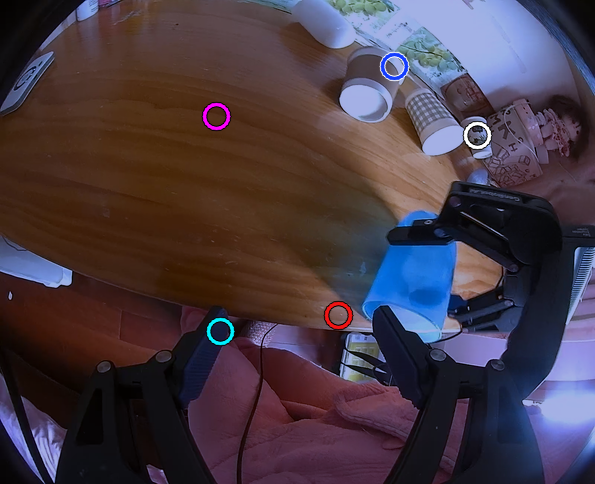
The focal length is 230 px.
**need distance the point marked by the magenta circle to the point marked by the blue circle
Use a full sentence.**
The direct distance between the point marked by the magenta circle and the point marked by the blue circle works out to 201 millimetres.

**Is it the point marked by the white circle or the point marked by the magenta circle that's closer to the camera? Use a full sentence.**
Between the point marked by the white circle and the point marked by the magenta circle, the one closer to the camera is the point marked by the magenta circle.

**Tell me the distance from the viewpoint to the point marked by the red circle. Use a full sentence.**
The range from the camera to the point marked by the red circle is 178 millimetres.

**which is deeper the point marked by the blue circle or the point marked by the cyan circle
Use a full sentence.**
Looking at the point marked by the blue circle and the point marked by the cyan circle, the one further back is the point marked by the blue circle.

